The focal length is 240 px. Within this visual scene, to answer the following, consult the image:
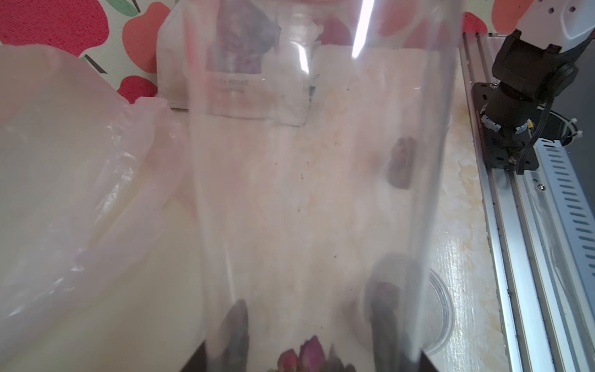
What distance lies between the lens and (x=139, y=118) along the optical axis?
18.0 cm

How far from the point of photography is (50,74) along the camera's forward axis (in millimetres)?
137

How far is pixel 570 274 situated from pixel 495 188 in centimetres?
12.4

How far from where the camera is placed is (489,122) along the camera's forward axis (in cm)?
38.7

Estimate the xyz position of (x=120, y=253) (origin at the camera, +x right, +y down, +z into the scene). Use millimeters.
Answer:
(-98, 35, 140)

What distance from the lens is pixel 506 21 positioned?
0.526 m

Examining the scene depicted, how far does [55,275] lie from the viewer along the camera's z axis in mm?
111

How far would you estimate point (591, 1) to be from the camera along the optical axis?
0.732 feet

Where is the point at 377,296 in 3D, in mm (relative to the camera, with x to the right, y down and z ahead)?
(94, 120, 279)

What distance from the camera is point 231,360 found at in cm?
7.9

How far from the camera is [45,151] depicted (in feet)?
0.407

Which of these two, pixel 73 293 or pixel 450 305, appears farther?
pixel 450 305

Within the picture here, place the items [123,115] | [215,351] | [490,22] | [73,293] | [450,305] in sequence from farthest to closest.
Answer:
[490,22]
[450,305]
[123,115]
[73,293]
[215,351]

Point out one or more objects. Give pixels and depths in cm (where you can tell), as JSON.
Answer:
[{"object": "jar", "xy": [305, 188]}, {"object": "rail", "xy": [563, 262], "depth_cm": 28.2}]

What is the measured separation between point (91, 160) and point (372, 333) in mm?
248

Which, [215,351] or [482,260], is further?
[482,260]

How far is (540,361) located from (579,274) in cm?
11.6

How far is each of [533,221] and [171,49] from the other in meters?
0.700
